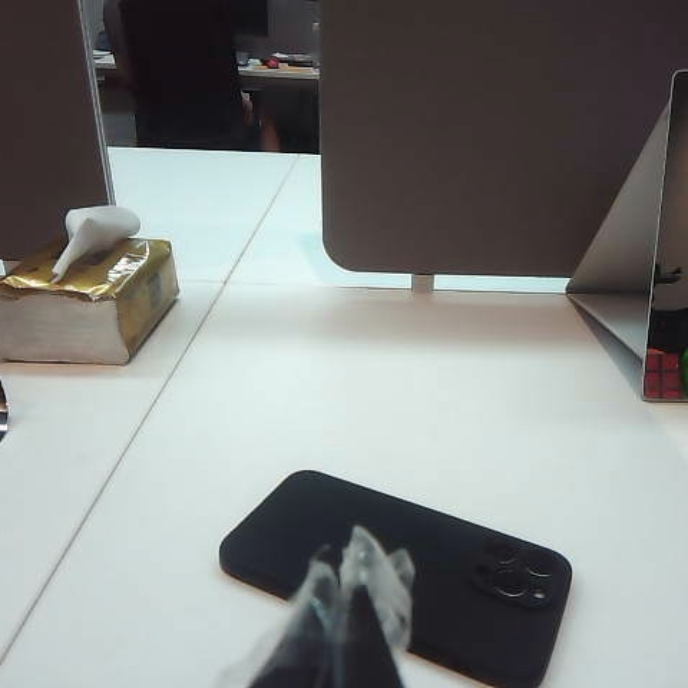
tool tip to the black phone at (446, 605), distance please
(Unit: mm) A rough figure will do.
Answer:
About 215mm
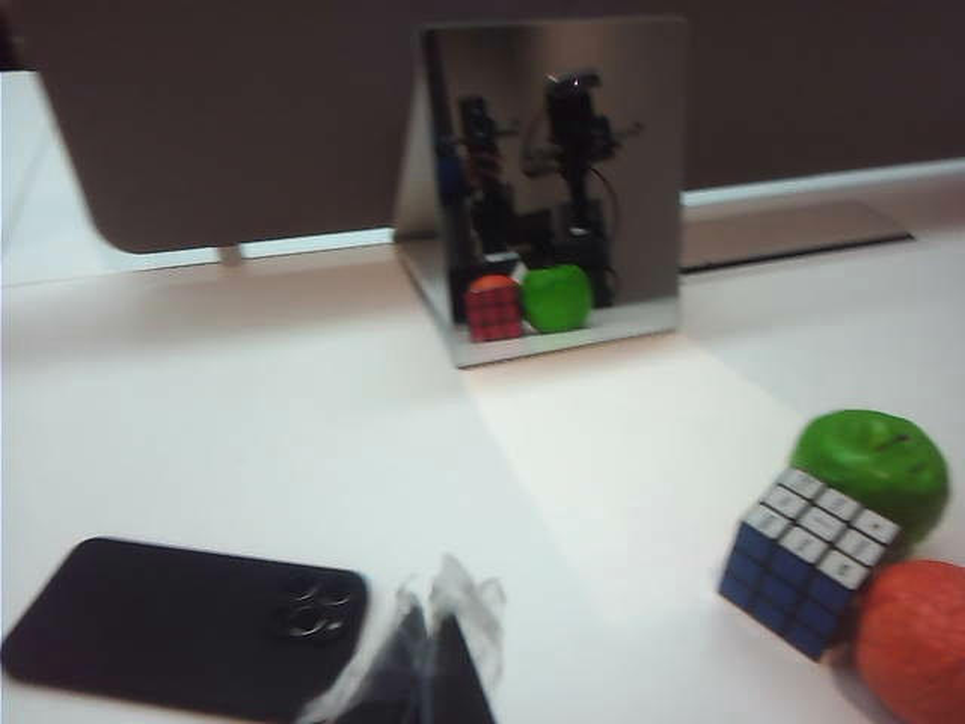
tool tip to the cube at (805, 561), distance please
(Unit: mm) A rough figure will do.
Answer:
About 278mm
